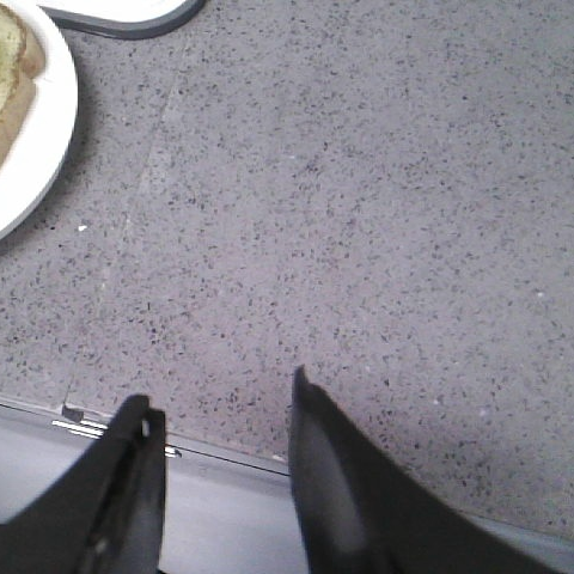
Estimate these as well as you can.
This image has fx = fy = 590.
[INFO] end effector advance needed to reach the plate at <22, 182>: 18.7 cm
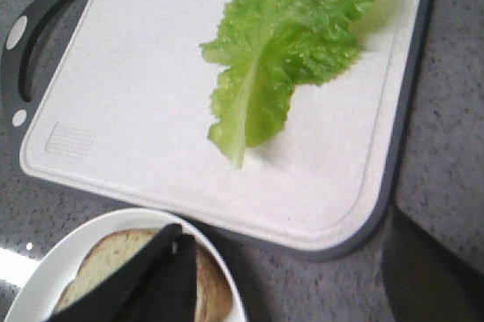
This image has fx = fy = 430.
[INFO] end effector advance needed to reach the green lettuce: 18.2 cm
